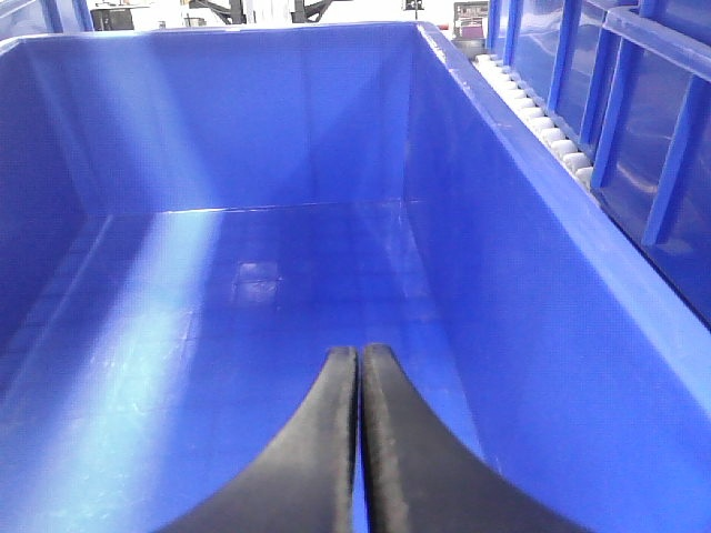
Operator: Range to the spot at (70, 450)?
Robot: 32.5 cm
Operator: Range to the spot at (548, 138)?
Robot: 64.3 cm
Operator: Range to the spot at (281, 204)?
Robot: 56.0 cm
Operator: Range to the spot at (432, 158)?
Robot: 42.6 cm
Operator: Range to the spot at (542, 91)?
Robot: 71.7 cm
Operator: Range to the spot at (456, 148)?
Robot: 35.6 cm
